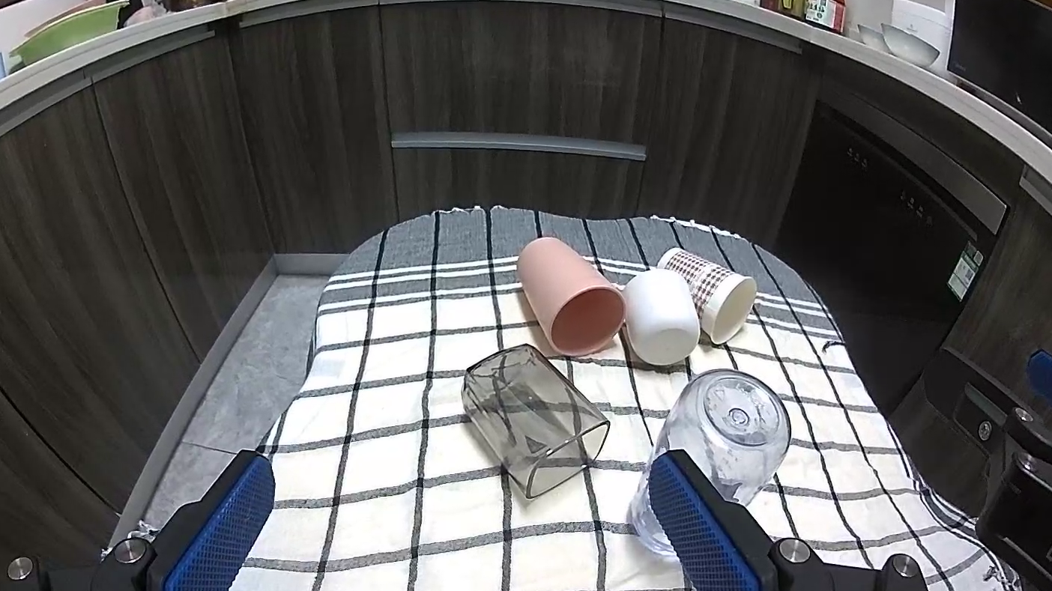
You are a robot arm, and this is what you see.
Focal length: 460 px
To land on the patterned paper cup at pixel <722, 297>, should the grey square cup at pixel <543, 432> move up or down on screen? up
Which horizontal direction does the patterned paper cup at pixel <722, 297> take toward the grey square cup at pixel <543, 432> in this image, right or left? left
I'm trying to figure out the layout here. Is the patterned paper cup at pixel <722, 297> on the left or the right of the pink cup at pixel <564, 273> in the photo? right
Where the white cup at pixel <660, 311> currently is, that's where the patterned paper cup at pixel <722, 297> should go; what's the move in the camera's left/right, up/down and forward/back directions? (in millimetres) left: 70mm / down: 13mm / back: 9mm
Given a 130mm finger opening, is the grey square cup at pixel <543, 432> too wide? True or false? false
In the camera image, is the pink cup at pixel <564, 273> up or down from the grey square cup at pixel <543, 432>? up
